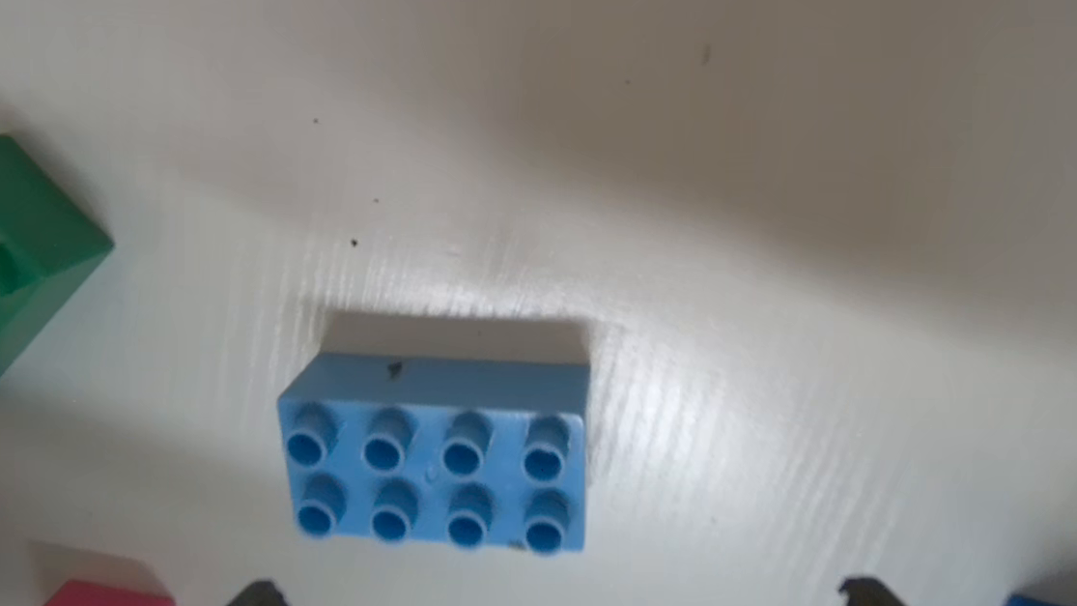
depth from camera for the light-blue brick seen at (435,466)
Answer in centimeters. 13.3
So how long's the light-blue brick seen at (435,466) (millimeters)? 62
